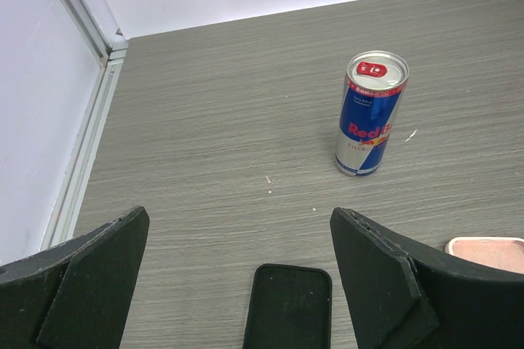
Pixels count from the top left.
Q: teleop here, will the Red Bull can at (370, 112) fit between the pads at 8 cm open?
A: Yes.
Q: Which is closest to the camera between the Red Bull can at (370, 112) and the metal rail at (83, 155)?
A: The Red Bull can is nearer.
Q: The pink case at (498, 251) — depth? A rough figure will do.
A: Its depth is about 0.30 m.
